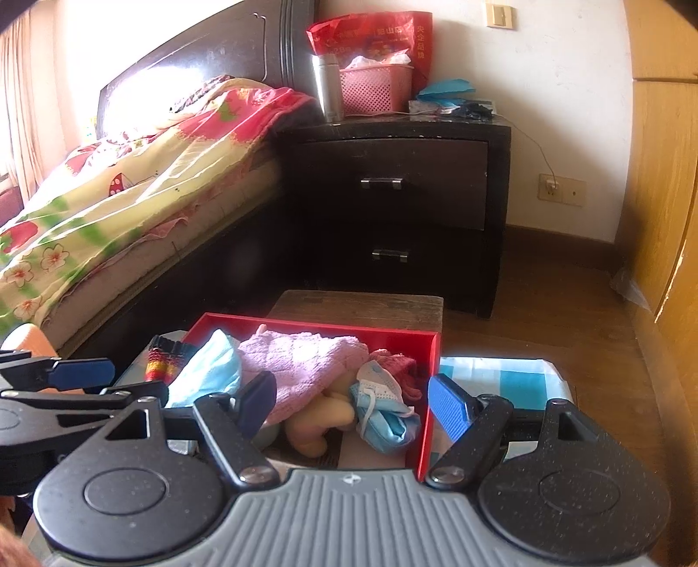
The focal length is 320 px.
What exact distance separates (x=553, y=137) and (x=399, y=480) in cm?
108.5

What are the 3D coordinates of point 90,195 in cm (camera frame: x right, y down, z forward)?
(-58.0, -23.9, 51.7)

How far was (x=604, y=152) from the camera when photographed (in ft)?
2.312

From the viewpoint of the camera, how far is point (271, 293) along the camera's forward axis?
0.836m

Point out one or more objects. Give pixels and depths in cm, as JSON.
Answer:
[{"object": "folded blue mask", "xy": [384, 419], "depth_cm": 24.0}, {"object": "dark nightstand", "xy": [402, 196], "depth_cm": 68.2}, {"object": "pink knitted towel", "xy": [301, 362], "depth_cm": 25.8}, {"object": "yellowish plush toy", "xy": [314, 428], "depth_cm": 24.7}, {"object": "striped knitted sock", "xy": [162, 362], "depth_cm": 28.1}, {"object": "red box", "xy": [434, 356], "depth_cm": 28.4}]

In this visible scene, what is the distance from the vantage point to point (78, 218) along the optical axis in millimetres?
395

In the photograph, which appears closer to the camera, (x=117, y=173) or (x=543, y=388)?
(x=543, y=388)

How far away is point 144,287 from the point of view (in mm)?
483

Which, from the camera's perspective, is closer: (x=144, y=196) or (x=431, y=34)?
(x=144, y=196)

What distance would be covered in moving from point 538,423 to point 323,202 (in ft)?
2.486

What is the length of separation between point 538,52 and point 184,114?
3.693 ft

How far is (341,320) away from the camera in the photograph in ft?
1.565

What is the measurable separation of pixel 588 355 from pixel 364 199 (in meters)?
0.673

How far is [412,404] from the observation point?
0.285 m

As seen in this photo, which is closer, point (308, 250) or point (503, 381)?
point (503, 381)

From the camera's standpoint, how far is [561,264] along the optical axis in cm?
96.3

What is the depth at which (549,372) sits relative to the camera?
0.319 m

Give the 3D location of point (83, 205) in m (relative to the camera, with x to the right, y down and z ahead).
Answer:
(-0.584, -0.214, 0.505)
